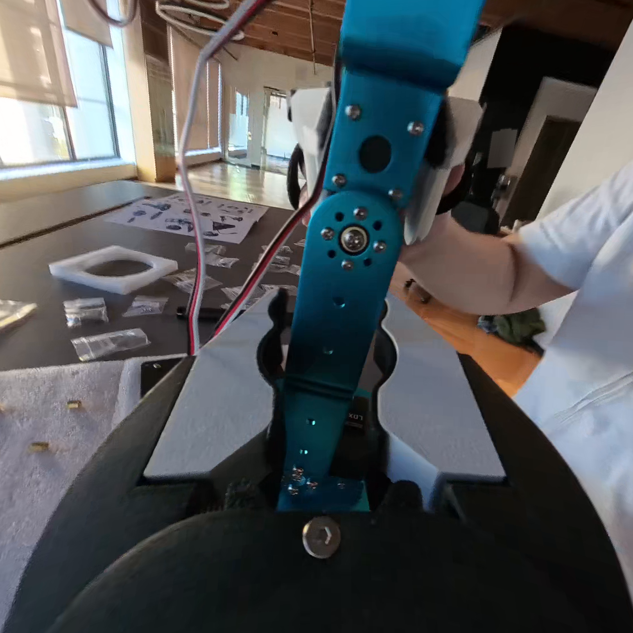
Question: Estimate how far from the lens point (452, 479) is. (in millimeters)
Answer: I'd estimate 61 millimeters.

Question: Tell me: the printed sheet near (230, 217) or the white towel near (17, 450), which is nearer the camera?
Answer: The white towel sits closer.

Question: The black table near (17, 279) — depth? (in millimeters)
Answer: It's roughly 437 millimeters from the lens.

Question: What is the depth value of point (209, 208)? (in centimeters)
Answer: It's roughly 92.6 centimeters from the lens.

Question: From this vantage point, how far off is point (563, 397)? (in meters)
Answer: 0.286 meters from the camera.

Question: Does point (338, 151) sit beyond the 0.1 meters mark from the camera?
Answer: no

